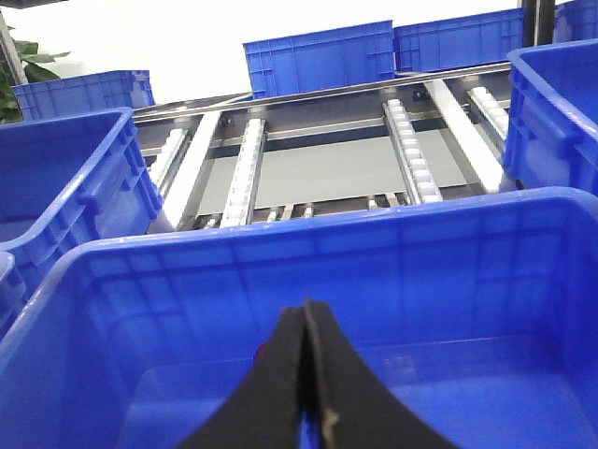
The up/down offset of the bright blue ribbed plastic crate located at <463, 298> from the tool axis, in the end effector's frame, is 6 inches down.
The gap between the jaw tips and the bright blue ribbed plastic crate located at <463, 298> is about 13 inches.
